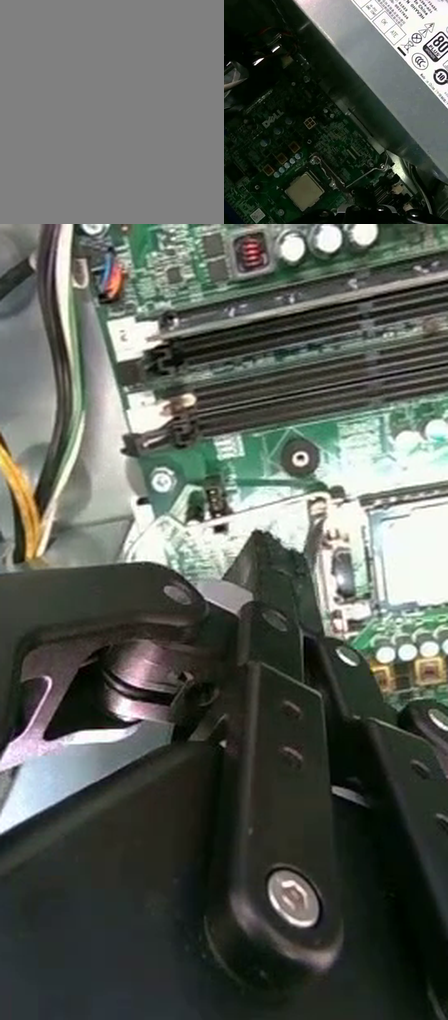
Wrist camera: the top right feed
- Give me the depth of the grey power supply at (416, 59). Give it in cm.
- Somewhere near 8.2 cm.
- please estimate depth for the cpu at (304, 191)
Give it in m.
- That's 0.208 m.
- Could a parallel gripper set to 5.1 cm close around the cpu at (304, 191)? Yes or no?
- Yes.
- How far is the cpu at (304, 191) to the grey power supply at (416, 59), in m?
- They're about 0.183 m apart.
